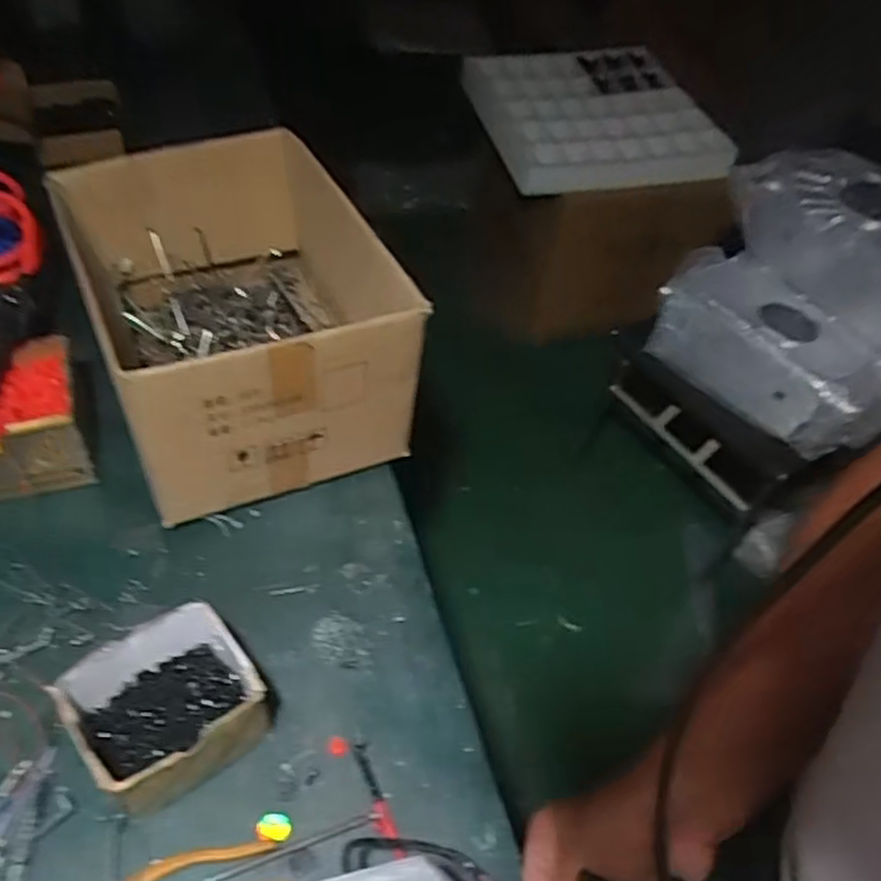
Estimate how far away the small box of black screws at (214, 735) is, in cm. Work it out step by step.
Opposite edges: (80, 757), (250, 655)
True span ≈ 16.8 cm
Apparent span = √((250 − 80)² + (757 − 655)²) = 198 px
Focal length ≈ 750 px
Depth = focal length × true span / apparent span = 750 × 16.8 / 198 = 63.6 cm
